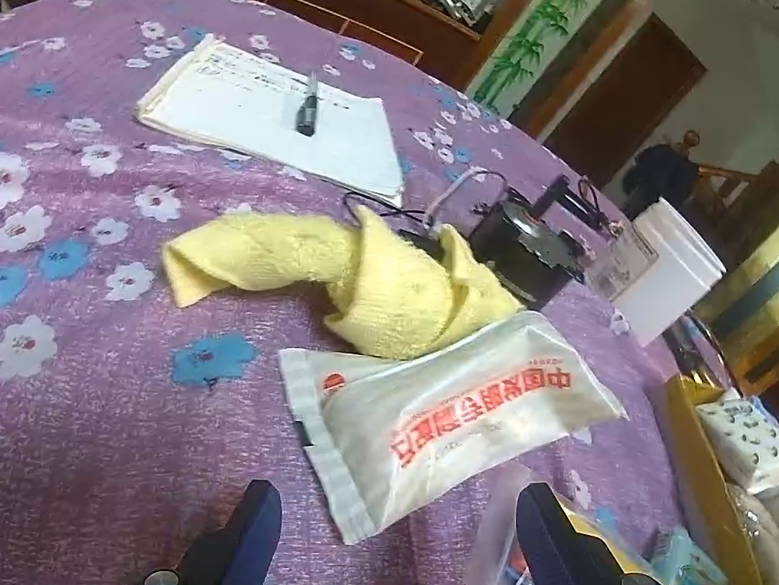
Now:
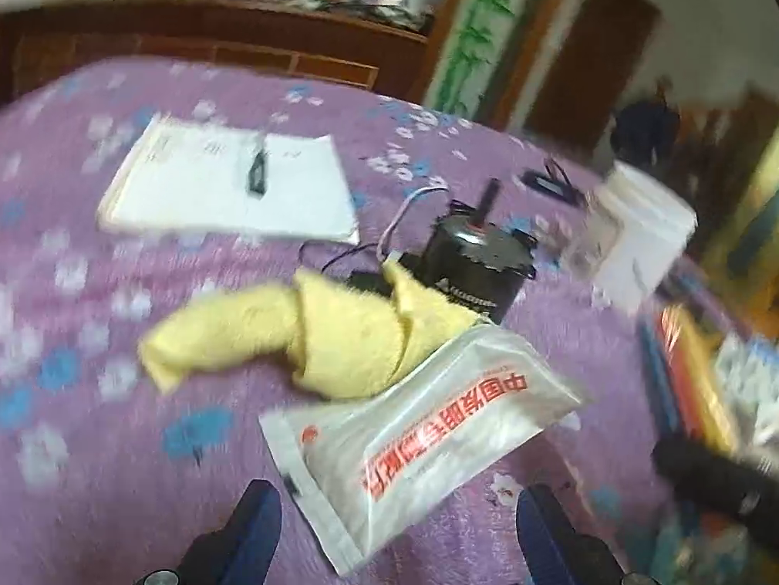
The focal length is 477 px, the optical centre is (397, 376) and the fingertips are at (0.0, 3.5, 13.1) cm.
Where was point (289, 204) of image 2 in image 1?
[336, 151]
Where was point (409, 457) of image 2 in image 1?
[442, 430]
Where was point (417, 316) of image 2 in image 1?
[473, 286]
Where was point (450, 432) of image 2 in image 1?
[486, 413]
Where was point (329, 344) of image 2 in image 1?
[379, 291]
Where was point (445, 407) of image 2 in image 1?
[486, 386]
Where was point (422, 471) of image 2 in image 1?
[450, 448]
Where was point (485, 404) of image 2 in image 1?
[524, 393]
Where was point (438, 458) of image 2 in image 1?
[468, 438]
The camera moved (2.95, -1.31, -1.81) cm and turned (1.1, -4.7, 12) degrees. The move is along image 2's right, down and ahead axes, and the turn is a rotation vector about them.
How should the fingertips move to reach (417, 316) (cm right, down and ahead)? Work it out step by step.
In image 1: (473, 286)
Lens distortion: small
Corrected for the turn = (473, 286) rotated by (-1.1, 4.7, -12) degrees = (493, 276)
Parallax in x = 493 - 417 = 76 px
Pixels from centre = 493 - 397 = 96 px
Depth = (focal length × move right - pixels from centre × move ahead) / parallax = (477 × 2.95 - 96 × (-1.81)) / 76 = (1407.15 - (-173.76)) / 76 = 1580.91 / 76 = 20.8 cm
Right of the camera = (x - centre x) × depth / focal length = (417 - 397) × 20.8 / 477 = 0.9 cm
Down from the camera = (y - centre y) × depth / focal length = (316 - 376) × 20.8 / 477 = -2.6 cm
From the fingertips = (right, down, depth) - fingertips = (0.9, -2.6, 20.8) - (0.0, 3.5, 13.1) = (0.9, -6.1, 7.7) cm
Would the fingertips close on that exact spot? no
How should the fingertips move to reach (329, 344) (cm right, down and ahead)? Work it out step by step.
In image 1: (379, 291)
Lens distortion: small
Corrected for the turn = (379, 291) rotated by (-1.1, 4.7, -12) degrees = (402, 302)
Parallax in x = 402 - 329 = 73 px
Pixels from centre = 402 - 397 = 5 px
Depth = (focal length × move right - pixels from centre × move ahead) / parallax = (477 × 2.95 - 5 × (-1.81)) / 73 = (1407.15 - (-9.05)) / 73 = 1416.2 / 73 = 19.4 cm
Right of the camera = (x - centre x) × depth / focal length = (329 - 397) × 19.4 / 477 = -2.8 cm
Down from the camera = (y - centre y) × depth / focal length = (344 - 376) × 19.4 / 477 = -1.3 cm
From the fingertips = (right, down, depth) - fingertips = (-2.8, -1.3, 19.4) - (0.0, 3.5, 13.1) = (-2.8, -4.8, 6.3) cm
Would the fingertips close on that exact spot? no
